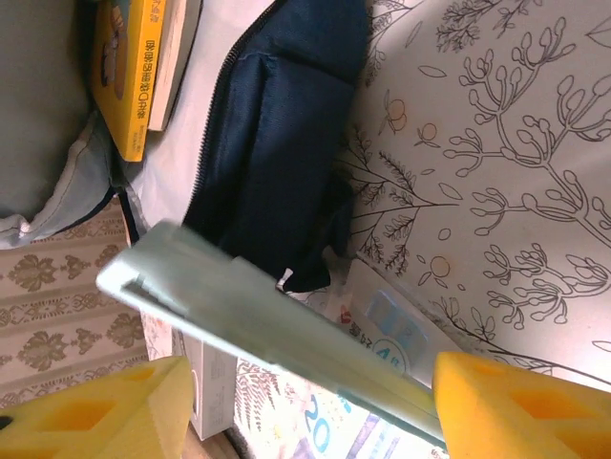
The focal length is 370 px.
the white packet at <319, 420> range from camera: 9.2 in
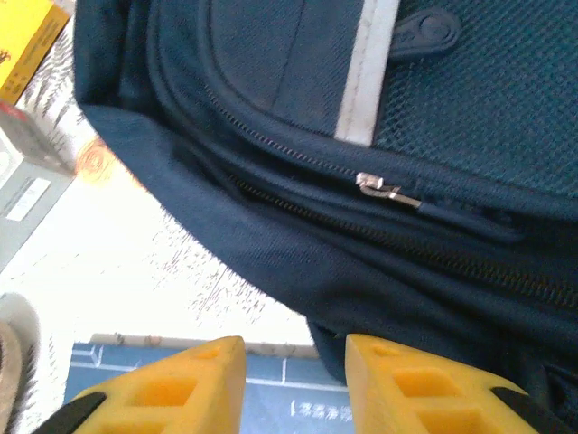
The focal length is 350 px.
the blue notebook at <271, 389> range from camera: 5.5 in
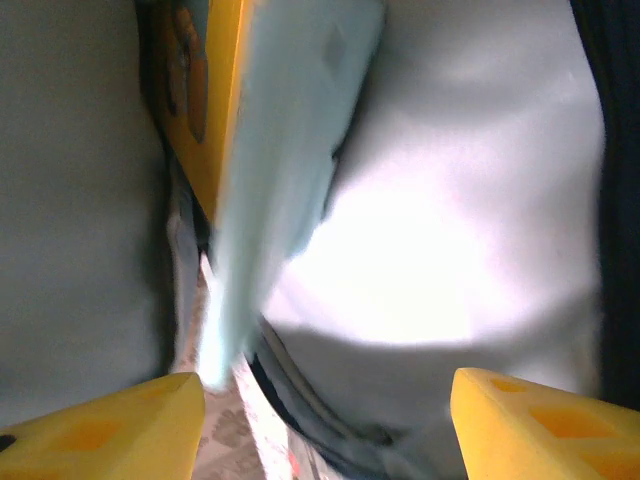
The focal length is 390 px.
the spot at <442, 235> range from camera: 5.4 in
